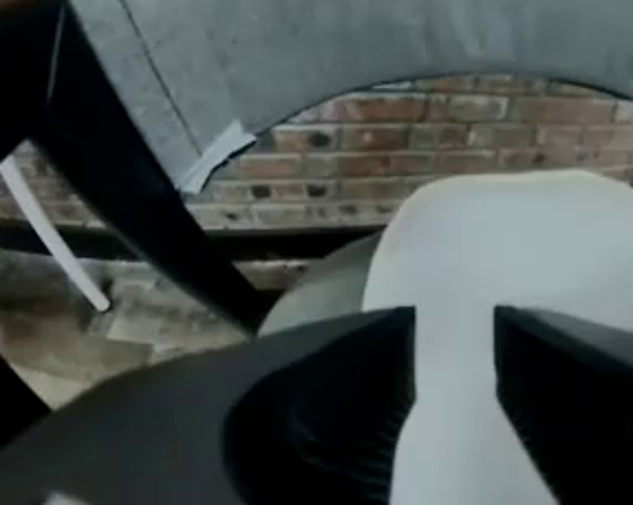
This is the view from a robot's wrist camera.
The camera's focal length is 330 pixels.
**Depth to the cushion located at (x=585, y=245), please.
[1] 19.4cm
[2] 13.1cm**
[1]

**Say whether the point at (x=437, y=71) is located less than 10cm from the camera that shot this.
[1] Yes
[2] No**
[2]

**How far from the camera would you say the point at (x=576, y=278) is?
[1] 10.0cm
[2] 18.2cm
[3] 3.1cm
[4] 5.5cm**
[2]

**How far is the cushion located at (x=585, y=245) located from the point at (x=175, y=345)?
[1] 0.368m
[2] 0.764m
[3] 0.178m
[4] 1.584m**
[2]

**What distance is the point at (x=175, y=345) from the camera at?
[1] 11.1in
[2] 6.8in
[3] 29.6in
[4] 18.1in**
[3]

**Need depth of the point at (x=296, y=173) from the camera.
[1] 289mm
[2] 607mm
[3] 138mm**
[2]

